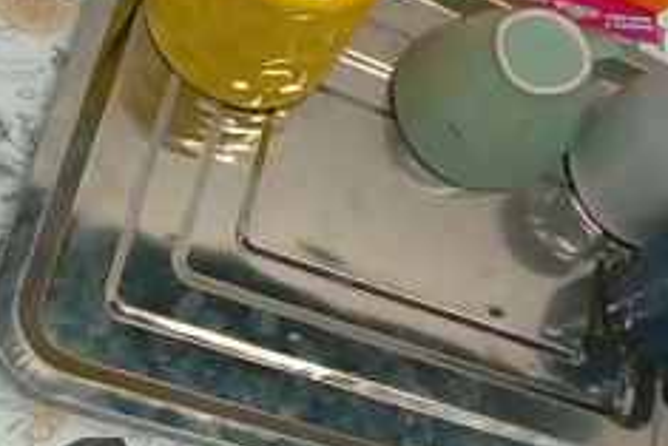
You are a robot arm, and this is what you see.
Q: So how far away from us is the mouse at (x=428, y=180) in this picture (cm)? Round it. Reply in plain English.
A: I can't find the mouse in this picture.
Q: Give a pixel on a green mug, and its distance along the optical axis in cm.
A: (x=490, y=95), 49cm
